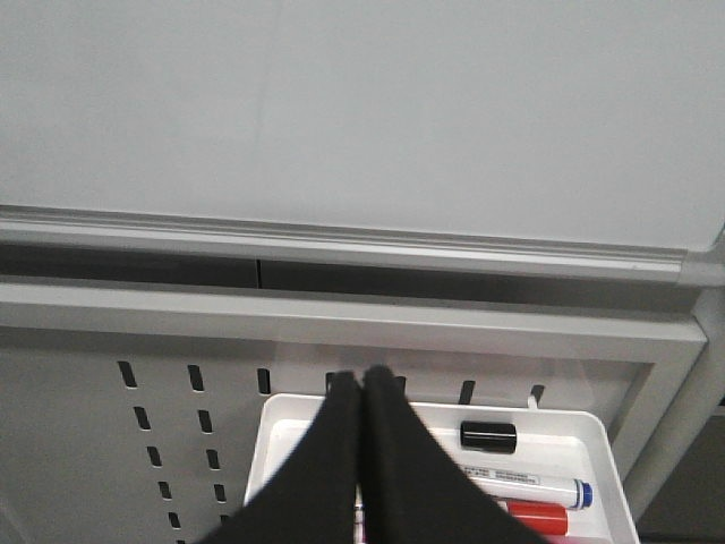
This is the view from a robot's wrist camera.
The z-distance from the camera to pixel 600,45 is 22.6 cm.
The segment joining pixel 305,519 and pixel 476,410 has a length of 29.8 cm.
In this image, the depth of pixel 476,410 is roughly 34.6 cm.
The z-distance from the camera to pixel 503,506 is 30.9 cm.
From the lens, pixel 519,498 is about 31.3 cm away.
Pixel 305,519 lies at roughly 6.5 cm from the camera.
